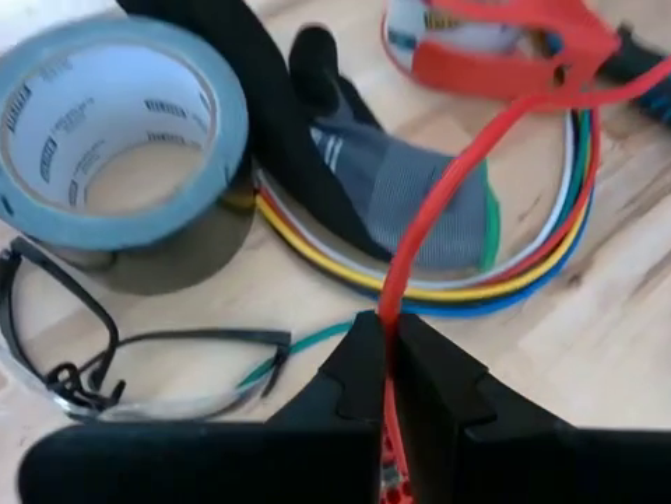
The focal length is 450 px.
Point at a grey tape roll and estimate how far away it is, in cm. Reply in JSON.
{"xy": [108, 86], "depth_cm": 20.4}
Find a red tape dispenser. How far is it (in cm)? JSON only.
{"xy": [449, 37], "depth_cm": 25.0}
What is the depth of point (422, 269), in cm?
24.5
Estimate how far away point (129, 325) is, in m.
0.220
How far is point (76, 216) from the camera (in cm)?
16.2
